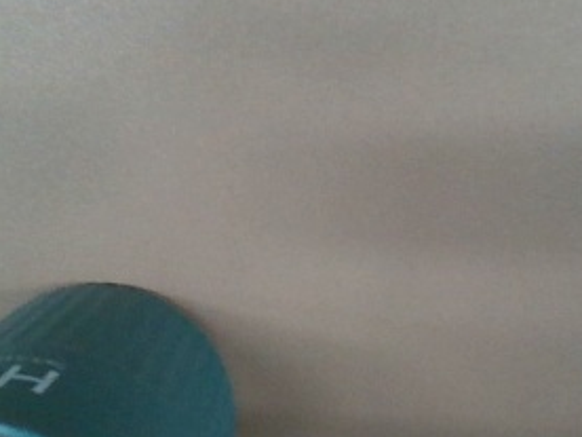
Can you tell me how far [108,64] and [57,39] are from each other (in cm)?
1.4

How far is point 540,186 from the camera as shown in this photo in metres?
0.218

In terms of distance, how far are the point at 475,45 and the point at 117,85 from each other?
0.093 metres

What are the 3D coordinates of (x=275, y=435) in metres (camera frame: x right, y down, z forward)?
(-0.005, 0.064, 0.236)

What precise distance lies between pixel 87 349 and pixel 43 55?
0.270 feet

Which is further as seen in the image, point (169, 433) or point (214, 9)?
point (214, 9)

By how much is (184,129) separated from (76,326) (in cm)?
6.0

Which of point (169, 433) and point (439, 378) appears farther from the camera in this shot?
point (439, 378)

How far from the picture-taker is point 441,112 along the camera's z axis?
216 millimetres

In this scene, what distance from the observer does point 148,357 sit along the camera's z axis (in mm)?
190

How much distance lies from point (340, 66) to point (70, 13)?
7.0cm

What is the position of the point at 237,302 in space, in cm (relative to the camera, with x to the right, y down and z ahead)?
(-1.5, 2.4, 22.9)

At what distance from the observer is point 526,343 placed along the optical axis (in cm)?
22.7

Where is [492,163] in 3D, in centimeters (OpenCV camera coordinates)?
(5.3, -1.4, 21.8)

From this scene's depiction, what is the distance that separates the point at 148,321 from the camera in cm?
20.9

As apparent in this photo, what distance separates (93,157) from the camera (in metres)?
0.222

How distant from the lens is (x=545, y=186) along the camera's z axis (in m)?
0.218

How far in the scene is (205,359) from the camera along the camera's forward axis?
0.218 m

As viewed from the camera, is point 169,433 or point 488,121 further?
point 488,121

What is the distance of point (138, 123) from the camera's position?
0.721ft
